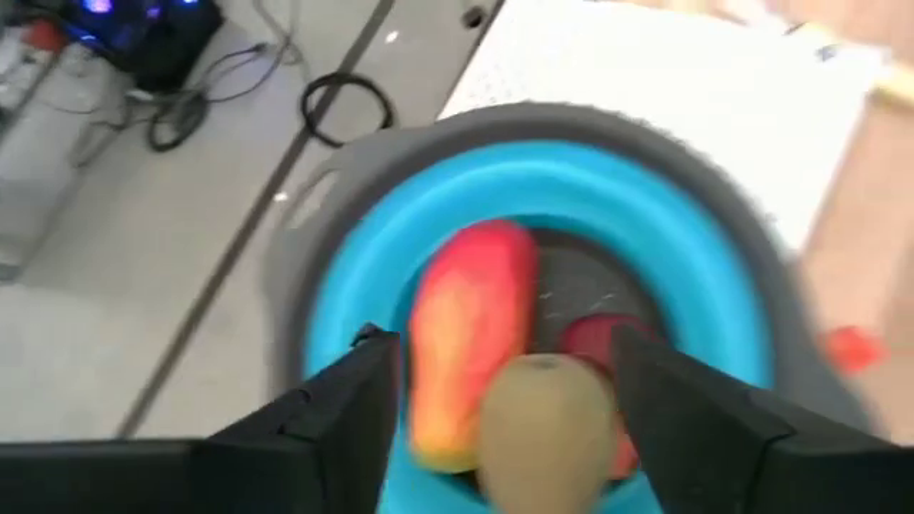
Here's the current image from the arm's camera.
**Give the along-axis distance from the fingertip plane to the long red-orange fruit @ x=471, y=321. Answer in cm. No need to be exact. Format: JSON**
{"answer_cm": 8}

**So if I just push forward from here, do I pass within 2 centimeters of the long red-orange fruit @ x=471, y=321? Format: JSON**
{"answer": false}

